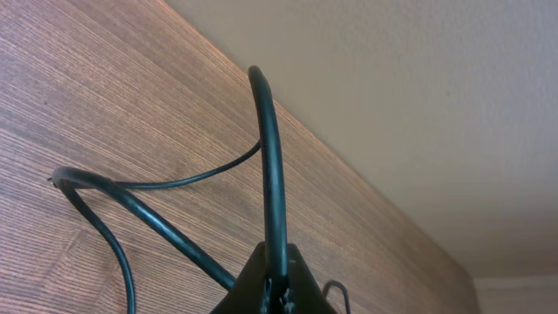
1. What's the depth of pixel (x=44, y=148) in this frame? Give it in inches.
8.3 in, roughly.
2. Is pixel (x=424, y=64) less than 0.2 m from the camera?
No
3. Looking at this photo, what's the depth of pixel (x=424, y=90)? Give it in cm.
39.2 cm or so.
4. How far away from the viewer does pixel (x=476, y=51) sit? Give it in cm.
Its depth is about 34.0 cm.
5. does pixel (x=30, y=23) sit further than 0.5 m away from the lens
No
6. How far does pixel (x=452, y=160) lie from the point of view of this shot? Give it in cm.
Pixel (x=452, y=160) sits about 48.6 cm away.
